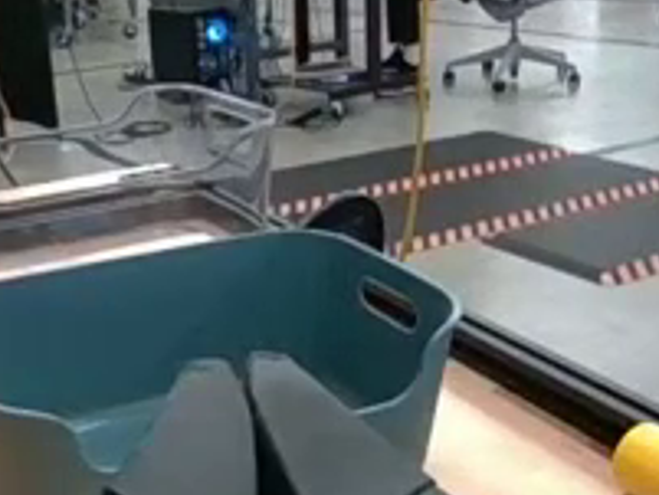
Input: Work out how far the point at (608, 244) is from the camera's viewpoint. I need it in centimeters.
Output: About 328.2cm.
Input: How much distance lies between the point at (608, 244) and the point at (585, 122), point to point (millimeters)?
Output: About 1434mm.
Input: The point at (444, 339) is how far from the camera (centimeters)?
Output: Roughly 42.8cm.
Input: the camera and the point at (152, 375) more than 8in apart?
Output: Yes.
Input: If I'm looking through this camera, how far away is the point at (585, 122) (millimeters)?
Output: The point at (585, 122) sits about 4609mm away.
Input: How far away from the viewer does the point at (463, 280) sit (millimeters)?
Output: I'd estimate 3027mm.
